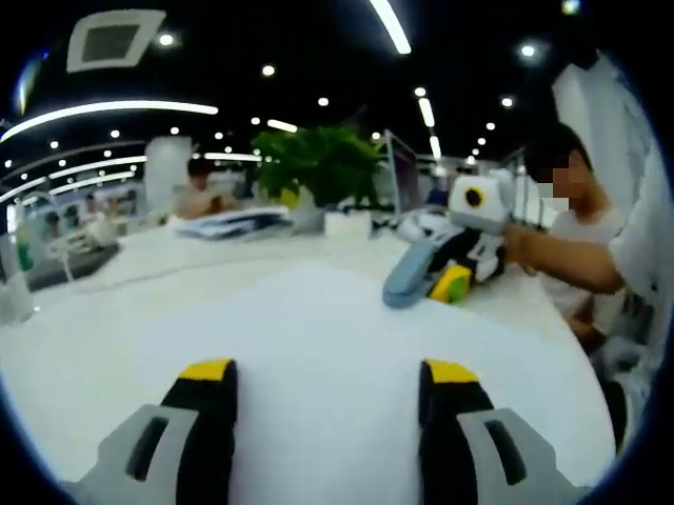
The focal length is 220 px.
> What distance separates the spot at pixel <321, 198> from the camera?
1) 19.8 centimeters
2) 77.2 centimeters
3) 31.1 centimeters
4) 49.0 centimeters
4) 49.0 centimeters
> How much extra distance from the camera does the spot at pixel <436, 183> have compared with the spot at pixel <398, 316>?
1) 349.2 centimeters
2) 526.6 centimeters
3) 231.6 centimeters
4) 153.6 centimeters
2) 526.6 centimeters
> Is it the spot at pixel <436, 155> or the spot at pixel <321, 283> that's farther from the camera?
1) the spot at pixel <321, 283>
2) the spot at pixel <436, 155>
2) the spot at pixel <436, 155>
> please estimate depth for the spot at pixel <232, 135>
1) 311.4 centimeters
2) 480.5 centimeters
2) 480.5 centimeters
